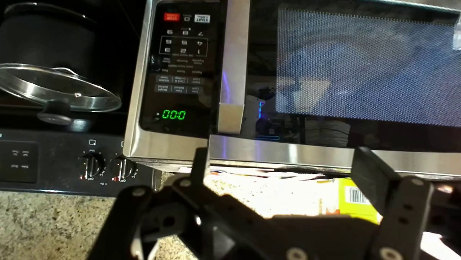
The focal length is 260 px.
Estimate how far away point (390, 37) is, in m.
0.340
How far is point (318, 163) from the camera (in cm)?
28.2
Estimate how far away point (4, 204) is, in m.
0.684
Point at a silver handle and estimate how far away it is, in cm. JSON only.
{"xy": [232, 79], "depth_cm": 26.7}
